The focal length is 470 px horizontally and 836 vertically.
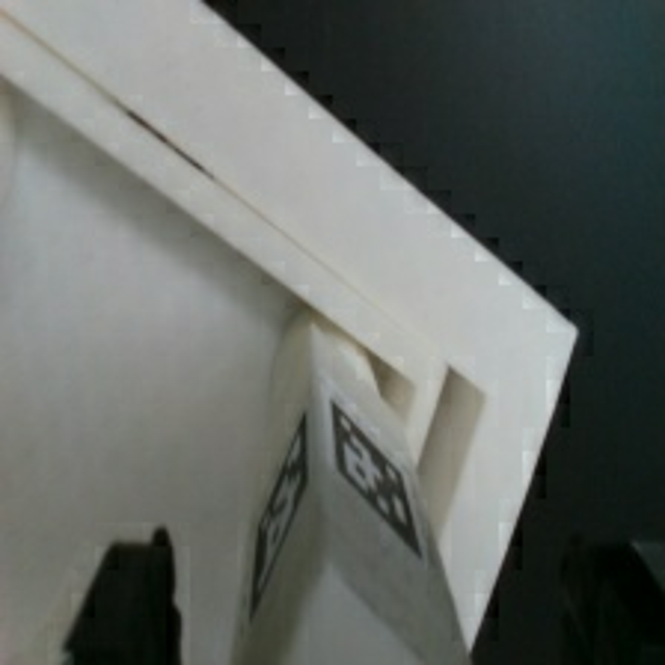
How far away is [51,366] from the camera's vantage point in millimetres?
149

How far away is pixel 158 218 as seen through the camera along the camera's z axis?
0.477ft

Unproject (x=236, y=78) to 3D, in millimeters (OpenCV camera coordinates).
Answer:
(-25, -35, 116)

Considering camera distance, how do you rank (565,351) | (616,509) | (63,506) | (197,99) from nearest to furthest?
(197,99)
(565,351)
(63,506)
(616,509)

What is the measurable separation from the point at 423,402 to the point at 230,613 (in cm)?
8.7

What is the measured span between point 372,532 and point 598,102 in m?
0.125

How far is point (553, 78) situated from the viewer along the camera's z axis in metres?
0.153

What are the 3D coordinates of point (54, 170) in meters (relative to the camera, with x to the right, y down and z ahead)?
(-0.084, -0.026, 0.140)

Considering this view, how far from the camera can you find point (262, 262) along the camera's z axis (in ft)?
0.405

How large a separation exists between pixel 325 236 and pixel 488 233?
0.063m

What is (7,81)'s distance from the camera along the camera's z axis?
13.4 cm

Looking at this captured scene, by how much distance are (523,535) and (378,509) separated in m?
0.112

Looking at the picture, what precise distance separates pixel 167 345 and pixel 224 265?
2.4 centimetres

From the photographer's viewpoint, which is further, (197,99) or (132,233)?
(132,233)

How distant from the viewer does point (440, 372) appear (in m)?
0.133

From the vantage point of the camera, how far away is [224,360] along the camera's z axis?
0.155 m

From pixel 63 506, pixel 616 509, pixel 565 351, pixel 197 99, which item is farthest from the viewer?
pixel 616 509

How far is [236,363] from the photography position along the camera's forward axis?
156mm

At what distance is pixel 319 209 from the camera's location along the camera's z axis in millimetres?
123

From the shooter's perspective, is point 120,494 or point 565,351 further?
point 120,494

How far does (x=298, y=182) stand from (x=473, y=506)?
0.075 metres

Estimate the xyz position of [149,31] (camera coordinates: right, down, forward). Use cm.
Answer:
(-4.5, -4.0, 11.2)

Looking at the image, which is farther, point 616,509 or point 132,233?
point 616,509
